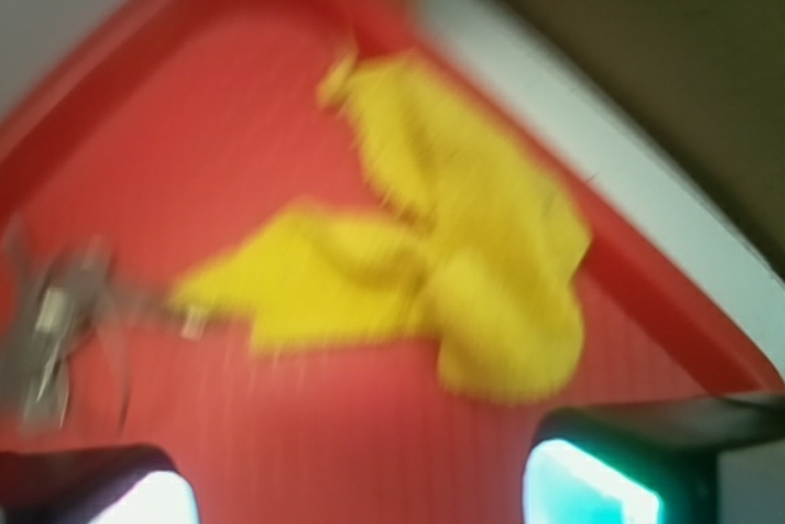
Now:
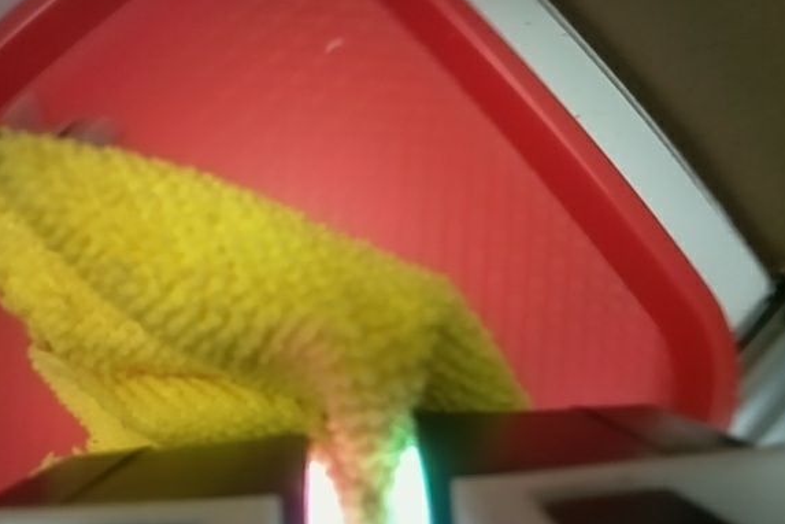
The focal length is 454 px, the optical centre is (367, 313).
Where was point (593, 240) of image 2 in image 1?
[628, 308]
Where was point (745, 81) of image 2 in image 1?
[776, 123]
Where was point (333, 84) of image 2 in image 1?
[332, 175]
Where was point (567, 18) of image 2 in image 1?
[573, 70]
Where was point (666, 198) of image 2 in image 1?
[700, 250]
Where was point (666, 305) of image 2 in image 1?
[714, 370]
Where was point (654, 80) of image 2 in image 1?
[674, 126]
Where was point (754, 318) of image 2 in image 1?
out of view
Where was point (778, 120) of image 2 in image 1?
out of view
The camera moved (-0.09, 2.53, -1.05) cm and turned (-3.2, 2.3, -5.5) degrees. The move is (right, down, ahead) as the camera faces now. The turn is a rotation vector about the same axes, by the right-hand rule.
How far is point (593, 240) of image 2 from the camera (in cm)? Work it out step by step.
Match in image 1: (628, 308)
Lens distortion: small
With the camera's turn undone = (628, 308) rotated by (3.2, -2.3, 5.5) degrees = (605, 307)
Parallax in y = 307 - 240 = 67 px
Pixels from centre = 307 - 313 = -6 px
Depth = (focal length * move down - pixels from centre * move ahead) / parallax = (454 * 2.53 - (-6) * (-1.05)) / 67 = (1148.62 - 6.3) / 67 = 1142.32 / 67 = 17.0 cm
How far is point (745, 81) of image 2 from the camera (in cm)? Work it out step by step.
Match in image 1: (776, 123)
Lens distortion: too large to triangulate
Depth by eye: about 14.1 cm
